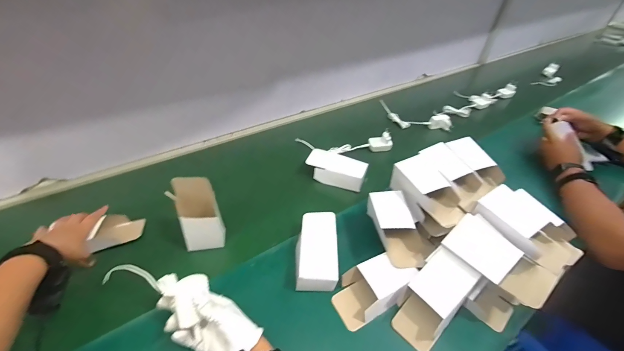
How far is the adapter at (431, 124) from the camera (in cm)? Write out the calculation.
Edges: (384, 109), (452, 125)
Actual size ≈ 23.2 cm
Apparent size = sqrt((452 - 384)^2 + (125 - 109)^2) = 70 px
Focal length ≈ 270 px
Depth = focal length * actual size / apparent size = 270 * 23.2 / 70 = 89.5 cm
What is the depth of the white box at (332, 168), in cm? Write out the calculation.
Edges: (305, 162), (364, 178)
Actual size ≈ 15.4 cm
Apparent size = sqrt((364 - 305)^2 + (178 - 162)^2) = 61 px
Depth = focal length * actual size / apparent size = 270 * 15.4 / 61 = 68.2 cm
